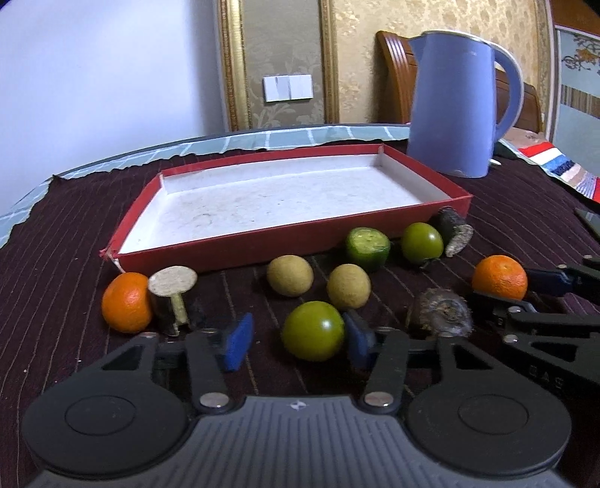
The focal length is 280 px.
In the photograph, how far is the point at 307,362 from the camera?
14.6 centimetres

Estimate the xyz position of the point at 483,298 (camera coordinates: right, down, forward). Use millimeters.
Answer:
(120, 32, 150)

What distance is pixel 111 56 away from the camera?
2.052ft

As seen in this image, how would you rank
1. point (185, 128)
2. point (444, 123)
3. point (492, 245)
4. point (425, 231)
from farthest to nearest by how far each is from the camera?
point (185, 128) > point (444, 123) > point (492, 245) > point (425, 231)

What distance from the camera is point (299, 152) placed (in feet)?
1.186

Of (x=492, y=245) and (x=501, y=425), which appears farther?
(x=492, y=245)

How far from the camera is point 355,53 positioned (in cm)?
90.7

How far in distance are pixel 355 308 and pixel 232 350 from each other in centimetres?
9.2

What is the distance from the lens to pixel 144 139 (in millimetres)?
836

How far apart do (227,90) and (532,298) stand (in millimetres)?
921

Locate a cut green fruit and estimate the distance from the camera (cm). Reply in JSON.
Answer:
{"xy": [368, 244], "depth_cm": 19.6}

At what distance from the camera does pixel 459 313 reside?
0.470 ft

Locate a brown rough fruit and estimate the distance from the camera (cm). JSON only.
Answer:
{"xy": [441, 312], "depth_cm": 14.4}

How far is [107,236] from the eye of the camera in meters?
0.274

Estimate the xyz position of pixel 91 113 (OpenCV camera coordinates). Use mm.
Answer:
(-720, -474, 702)

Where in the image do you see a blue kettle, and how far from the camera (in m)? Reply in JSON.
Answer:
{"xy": [459, 105], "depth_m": 0.321}

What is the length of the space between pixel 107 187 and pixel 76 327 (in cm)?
34.7

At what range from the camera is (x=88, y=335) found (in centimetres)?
15.8

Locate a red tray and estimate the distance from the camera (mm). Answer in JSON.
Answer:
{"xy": [240, 251], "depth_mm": 202}

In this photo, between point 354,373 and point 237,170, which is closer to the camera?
point 354,373

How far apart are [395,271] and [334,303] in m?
0.063
